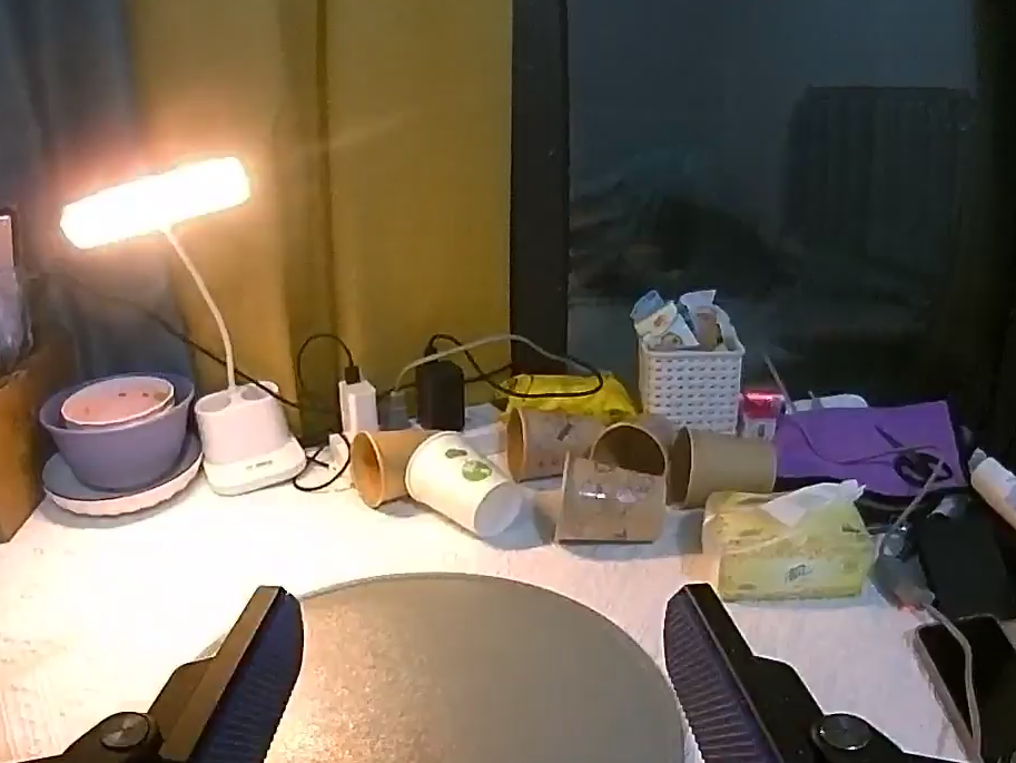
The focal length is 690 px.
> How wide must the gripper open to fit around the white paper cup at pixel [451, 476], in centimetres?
5.9 centimetres
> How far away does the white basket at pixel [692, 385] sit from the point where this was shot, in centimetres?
64.8 centimetres
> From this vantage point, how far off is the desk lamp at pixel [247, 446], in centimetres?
67.0 centimetres
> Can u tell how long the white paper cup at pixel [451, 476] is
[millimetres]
100 millimetres
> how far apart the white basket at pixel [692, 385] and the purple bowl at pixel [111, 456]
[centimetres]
56.2 centimetres
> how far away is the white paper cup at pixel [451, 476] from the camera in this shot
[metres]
0.564 metres
